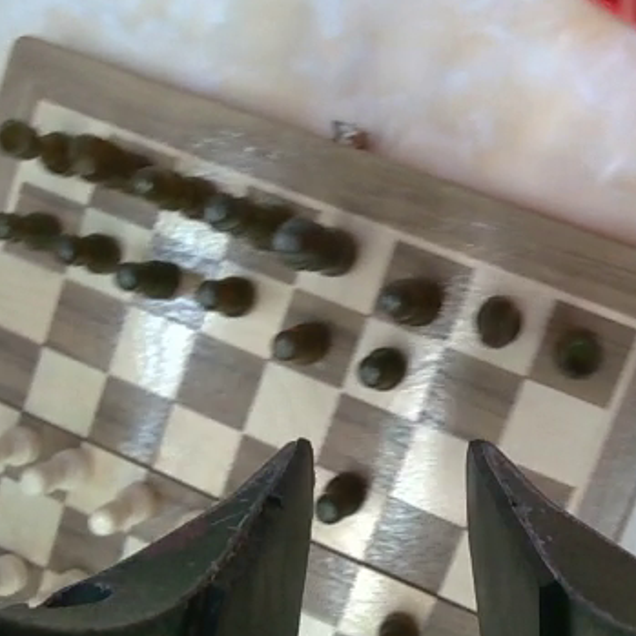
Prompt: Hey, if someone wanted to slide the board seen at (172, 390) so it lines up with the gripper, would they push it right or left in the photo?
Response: Right.

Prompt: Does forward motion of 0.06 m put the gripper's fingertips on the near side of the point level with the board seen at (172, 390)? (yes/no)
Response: Yes.

